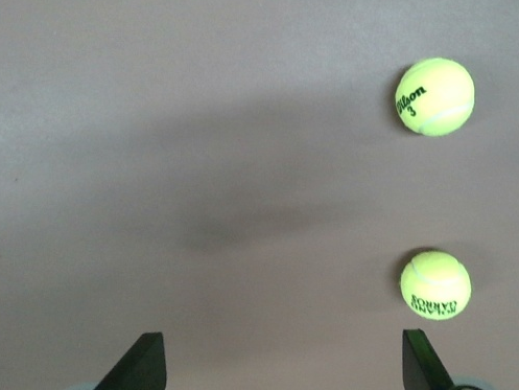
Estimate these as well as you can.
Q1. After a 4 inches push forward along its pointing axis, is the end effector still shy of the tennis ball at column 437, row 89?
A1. yep

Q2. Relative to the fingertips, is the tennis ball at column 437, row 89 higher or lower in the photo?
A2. In the photo, the tennis ball at column 437, row 89 appears higher than the fingertips.

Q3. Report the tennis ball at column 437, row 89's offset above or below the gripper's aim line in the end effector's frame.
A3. Go 4.9 inches up.

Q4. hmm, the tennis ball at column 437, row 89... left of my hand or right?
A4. Right for the tennis ball at column 437, row 89.

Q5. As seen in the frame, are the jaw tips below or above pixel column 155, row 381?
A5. In the frame, the jaw tips are above pixel column 155, row 381.

